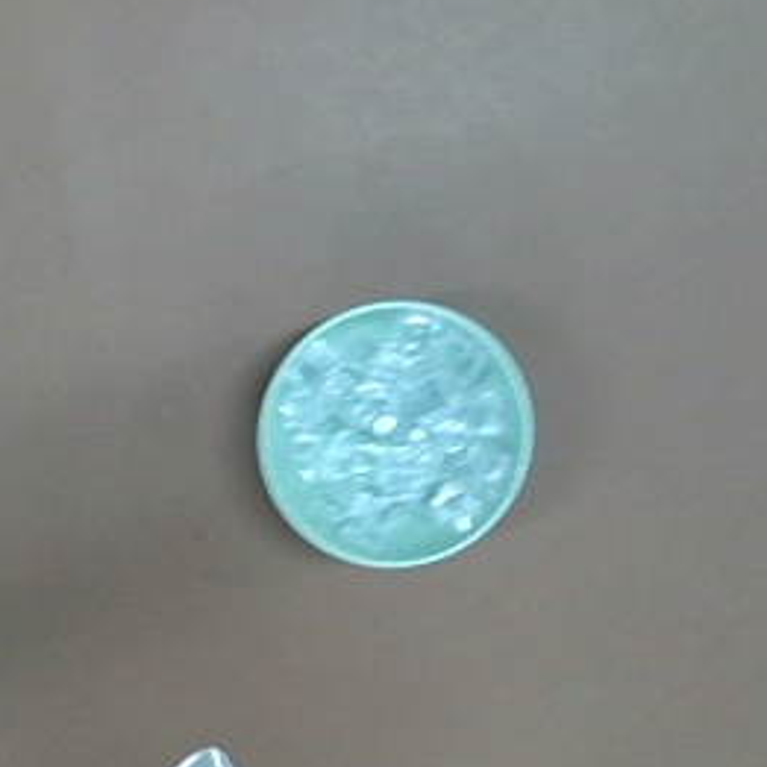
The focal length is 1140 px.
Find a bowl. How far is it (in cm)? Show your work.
Location: (277, 456)
Opposite edges: (257, 434), (533, 434)
Span in the image = 533 - 257 = 276 px
True span: about 13.8 cm
Depth = focal length * true span / span in the image = 1140 * 13.8 / 276 = 57.0 cm
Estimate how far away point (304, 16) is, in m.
0.577
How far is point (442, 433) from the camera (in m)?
0.579
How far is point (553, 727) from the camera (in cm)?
65.4
